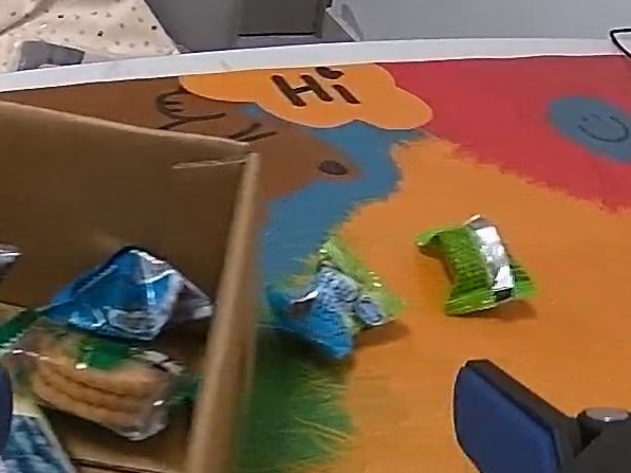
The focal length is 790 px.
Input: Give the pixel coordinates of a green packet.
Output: (477, 266)
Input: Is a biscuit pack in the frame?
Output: yes
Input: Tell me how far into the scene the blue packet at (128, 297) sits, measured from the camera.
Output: 27.8 cm
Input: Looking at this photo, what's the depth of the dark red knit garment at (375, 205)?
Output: I don't see a dark red knit garment.
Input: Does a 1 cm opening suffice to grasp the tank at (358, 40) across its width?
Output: I can't tell, because I don't see any tank.
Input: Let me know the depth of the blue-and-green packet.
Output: 32.6 cm
